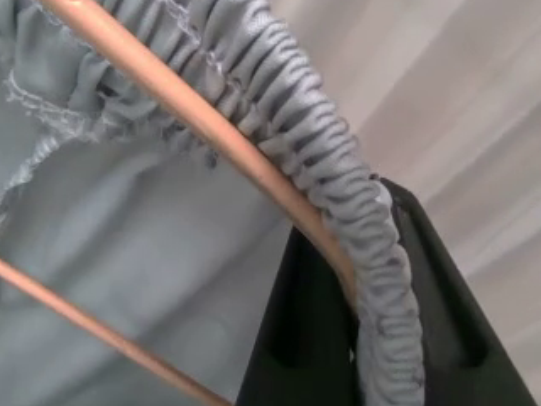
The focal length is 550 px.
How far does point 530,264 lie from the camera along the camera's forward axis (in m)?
1.051

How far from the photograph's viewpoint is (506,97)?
90.1 cm

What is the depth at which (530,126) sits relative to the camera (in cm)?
90.5

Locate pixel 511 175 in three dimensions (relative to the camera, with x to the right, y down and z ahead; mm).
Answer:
(437, -52, 969)

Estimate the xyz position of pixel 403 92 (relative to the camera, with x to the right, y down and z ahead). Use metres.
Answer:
(0.245, -0.208, 1.007)

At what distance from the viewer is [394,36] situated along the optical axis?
96.5 centimetres

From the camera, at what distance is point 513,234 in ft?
3.364

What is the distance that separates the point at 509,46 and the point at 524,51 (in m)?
0.025

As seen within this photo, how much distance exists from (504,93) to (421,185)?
242 millimetres

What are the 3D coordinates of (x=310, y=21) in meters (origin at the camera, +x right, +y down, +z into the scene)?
(0.075, -0.348, 1.045)

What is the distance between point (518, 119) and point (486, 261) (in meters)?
0.320

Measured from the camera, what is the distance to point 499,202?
3.306ft

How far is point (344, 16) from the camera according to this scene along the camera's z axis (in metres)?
1.003

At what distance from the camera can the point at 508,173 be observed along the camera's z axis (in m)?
0.969

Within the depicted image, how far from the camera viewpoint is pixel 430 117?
3.271 feet
